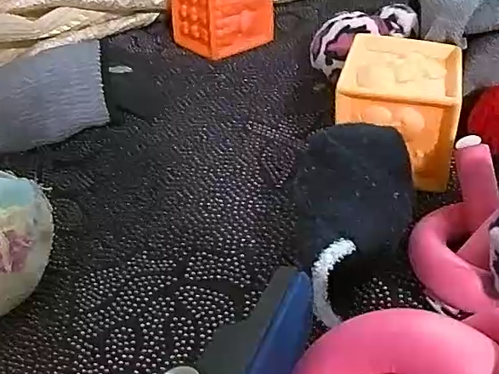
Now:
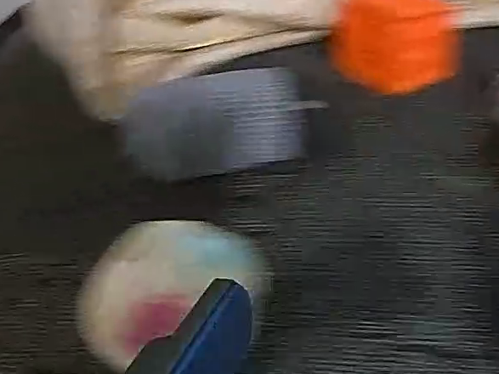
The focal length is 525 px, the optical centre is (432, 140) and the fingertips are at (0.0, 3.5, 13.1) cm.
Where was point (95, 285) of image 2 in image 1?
out of view
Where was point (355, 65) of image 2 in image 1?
[185, 37]
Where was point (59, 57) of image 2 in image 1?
out of view
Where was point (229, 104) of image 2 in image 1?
[56, 76]
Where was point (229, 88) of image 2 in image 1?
[57, 61]
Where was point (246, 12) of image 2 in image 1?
out of view
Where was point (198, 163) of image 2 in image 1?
[31, 134]
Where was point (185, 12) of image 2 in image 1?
[35, 5]
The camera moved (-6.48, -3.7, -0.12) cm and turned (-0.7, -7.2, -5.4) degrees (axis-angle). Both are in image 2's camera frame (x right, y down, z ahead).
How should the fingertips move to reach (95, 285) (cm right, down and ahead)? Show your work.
Same point in image 1: out of view, so can't triangulate
Depth by eye ≈ 15.9 cm
Right of the camera ≈ -12.4 cm
Down from the camera ≈ 5.3 cm
Offset = (right, down, depth) - fingertips = (-12.4, 5.3, 15.9) - (0.0, 3.5, 13.1) = (-12.4, 1.8, 2.8) cm
Between the fingers? no
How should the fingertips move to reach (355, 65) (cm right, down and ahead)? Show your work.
Same point in image 1: (185, 37)
Lens distortion: too large to triangulate
Depth by eye ≈ 33.6 cm
Right of the camera = (x - centre x) × depth / focal length = (355 - 432) × 33.6 / 525 = -4.9 cm
Down from the camera = (y - centre y) × depth / focal length = (65 - 140) × 33.6 / 525 = -4.8 cm
Offset = (right, down, depth) - fingertips = (-4.9, -4.8, 33.6) - (0.0, 3.5, 13.1) = (-4.9, -8.3, 20.5) cm
Between the fingers? no
